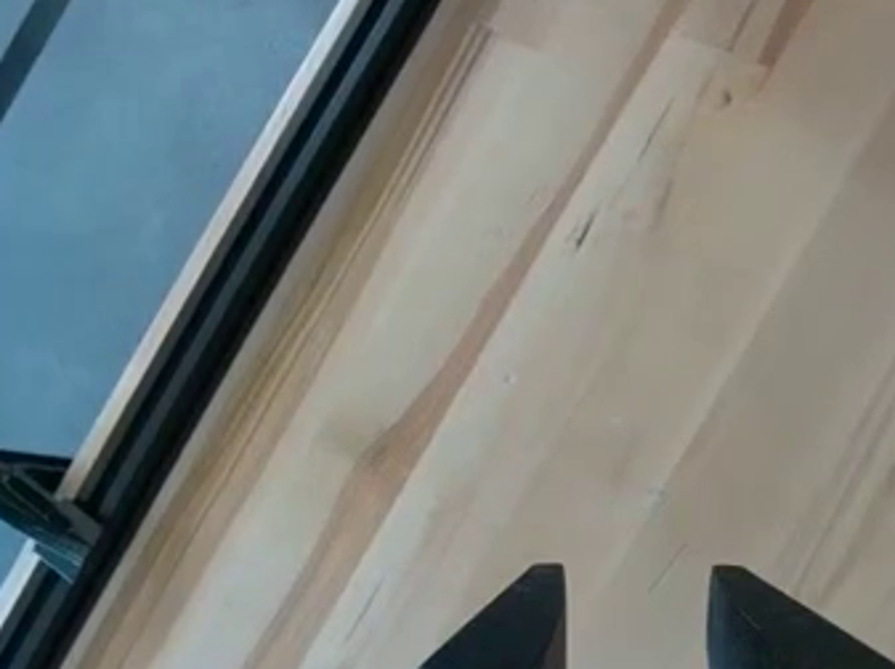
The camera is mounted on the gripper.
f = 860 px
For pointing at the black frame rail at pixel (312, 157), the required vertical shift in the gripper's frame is up.
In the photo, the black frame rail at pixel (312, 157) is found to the left of the gripper.
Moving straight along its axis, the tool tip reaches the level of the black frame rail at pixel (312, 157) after 26.6 cm.
